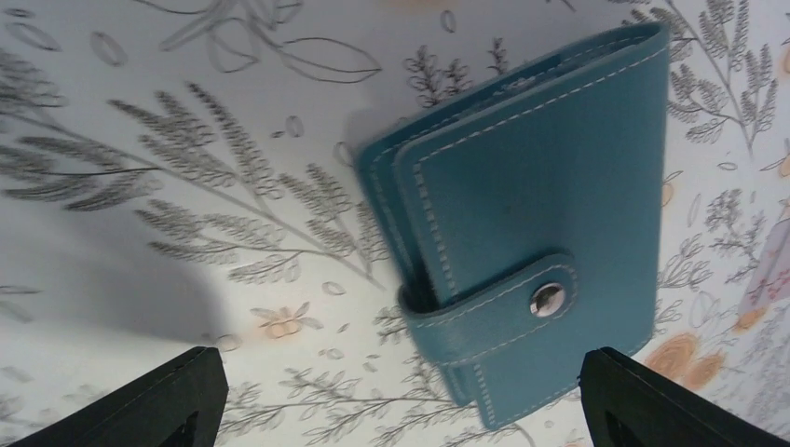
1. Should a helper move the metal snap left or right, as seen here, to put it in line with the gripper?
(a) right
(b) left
b
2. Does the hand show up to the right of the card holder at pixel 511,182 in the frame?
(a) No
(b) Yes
a
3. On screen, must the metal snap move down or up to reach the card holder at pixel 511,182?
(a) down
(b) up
b
